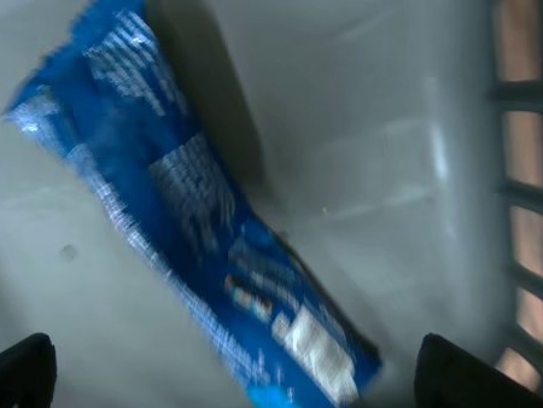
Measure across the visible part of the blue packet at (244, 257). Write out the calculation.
True size ≈ 17.4 cm
Edge pixels: (63, 46), (360, 391)
Apparent size = √((360 − 63)² + (391 − 46)²) = 455 px
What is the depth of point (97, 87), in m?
0.123
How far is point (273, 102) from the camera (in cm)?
15.1
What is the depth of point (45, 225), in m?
0.172
